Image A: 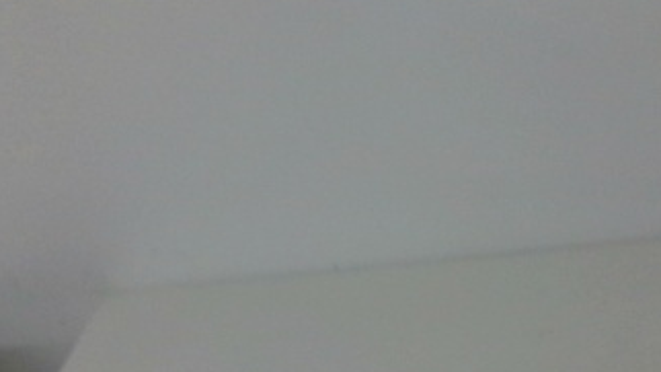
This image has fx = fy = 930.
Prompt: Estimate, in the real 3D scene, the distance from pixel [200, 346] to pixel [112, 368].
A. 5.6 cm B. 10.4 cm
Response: A.

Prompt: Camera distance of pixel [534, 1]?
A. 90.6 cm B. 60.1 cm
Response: B.

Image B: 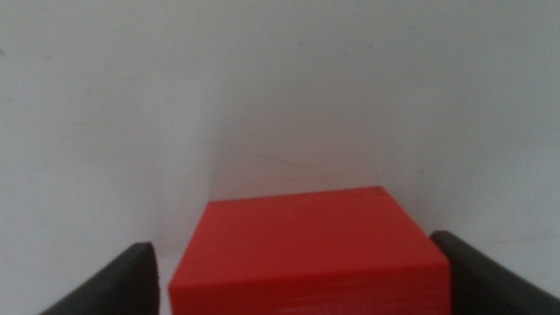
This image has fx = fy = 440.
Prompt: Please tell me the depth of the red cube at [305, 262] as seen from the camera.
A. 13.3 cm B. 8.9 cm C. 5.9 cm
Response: B.

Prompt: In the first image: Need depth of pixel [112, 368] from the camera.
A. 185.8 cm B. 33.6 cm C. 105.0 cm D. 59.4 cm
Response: D.

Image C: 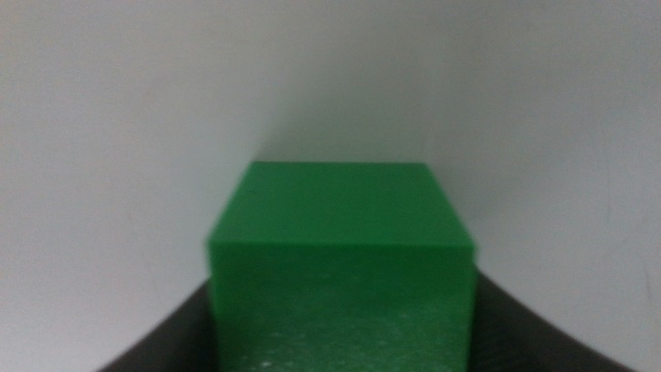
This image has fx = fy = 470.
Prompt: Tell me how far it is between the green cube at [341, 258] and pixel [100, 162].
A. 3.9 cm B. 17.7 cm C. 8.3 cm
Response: C.

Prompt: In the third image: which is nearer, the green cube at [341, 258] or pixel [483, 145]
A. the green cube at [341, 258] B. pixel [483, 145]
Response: A.

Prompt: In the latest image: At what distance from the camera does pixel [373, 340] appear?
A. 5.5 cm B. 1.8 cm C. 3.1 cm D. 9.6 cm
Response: D.

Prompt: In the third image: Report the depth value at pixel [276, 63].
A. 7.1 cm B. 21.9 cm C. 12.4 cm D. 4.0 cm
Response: C.

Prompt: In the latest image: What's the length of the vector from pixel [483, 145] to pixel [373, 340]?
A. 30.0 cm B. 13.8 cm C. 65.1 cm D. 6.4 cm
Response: D.

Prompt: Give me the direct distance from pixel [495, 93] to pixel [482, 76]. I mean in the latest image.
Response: 0.6 cm

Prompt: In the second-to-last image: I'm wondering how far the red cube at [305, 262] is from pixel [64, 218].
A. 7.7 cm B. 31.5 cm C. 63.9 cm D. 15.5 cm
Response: A.

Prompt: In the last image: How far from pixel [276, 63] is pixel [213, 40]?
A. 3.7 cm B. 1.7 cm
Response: B.

